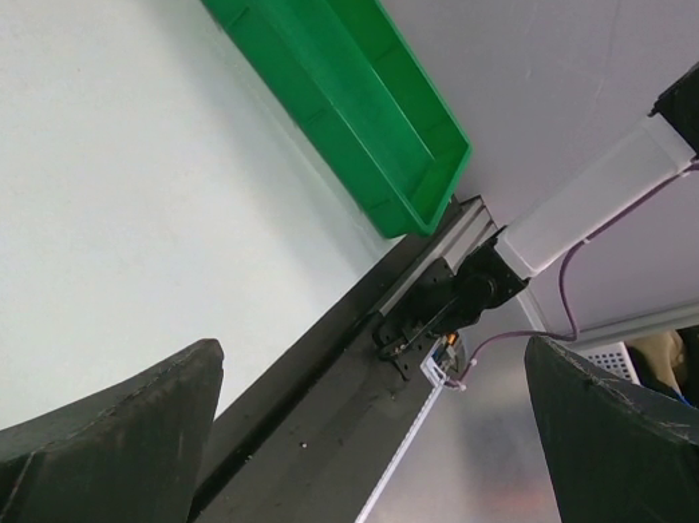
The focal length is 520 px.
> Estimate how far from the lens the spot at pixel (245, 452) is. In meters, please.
0.421 m.
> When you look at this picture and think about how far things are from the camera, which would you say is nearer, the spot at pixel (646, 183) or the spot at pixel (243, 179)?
The spot at pixel (646, 183).
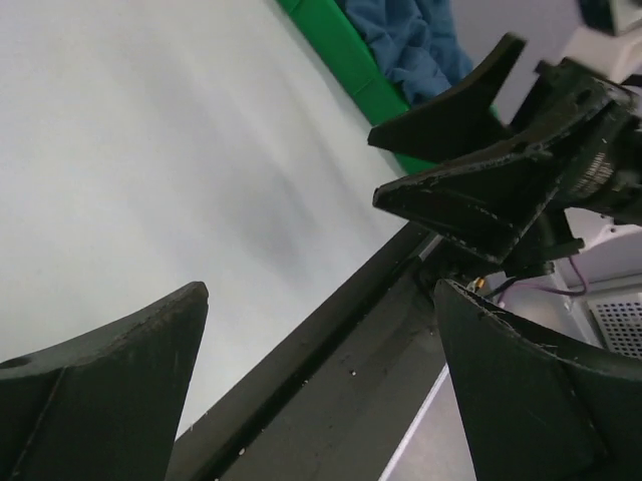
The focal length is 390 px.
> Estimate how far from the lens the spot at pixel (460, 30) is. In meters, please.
0.688 m.
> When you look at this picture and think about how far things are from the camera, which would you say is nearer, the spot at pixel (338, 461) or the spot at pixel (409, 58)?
The spot at pixel (338, 461).
